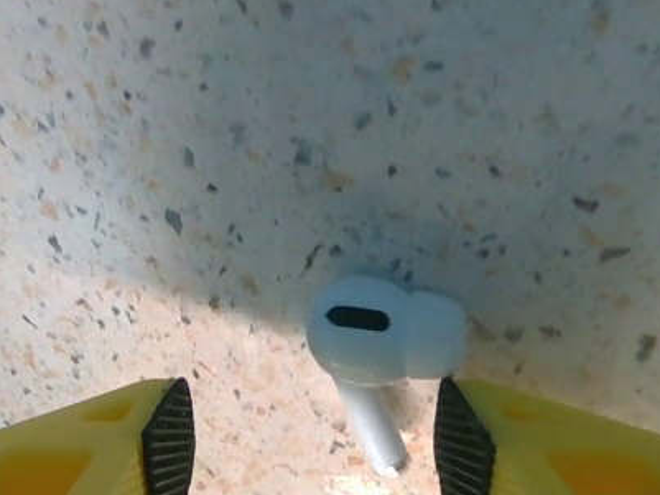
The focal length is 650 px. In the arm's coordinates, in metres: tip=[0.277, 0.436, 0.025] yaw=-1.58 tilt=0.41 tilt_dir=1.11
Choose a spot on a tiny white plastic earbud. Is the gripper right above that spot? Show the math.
Tiny white plastic earbud: at (382, 339)
Where the gripper would land: (330, 383)
Offset right in the picture: about 0.008 m
Offset up in the picture: about 0.009 m
Picture right, in the arm's axes = (cos(yaw), sin(yaw)) = (cos(-1.58), sin(-1.58)) = (-0.009, -1.000)
Picture up, in the arm's axes = (-sin(yaw), cos(yaw)) = (1.000, -0.009)
Move = offset right * picture right + offset up * picture up = 0.008 * (-0.009, -1.000) + 0.009 * (1.000, -0.009) = (0.009, -0.008) m
Goal = tip + move = (0.277, 0.436) + (0.009, -0.008) = (0.286, 0.428) m
Distance to move = sqrt(0.009^2 + (-0.008)^2) = 0.012 m
Lined up (within 0.02 m)? 0.012 < 0.02, so yes
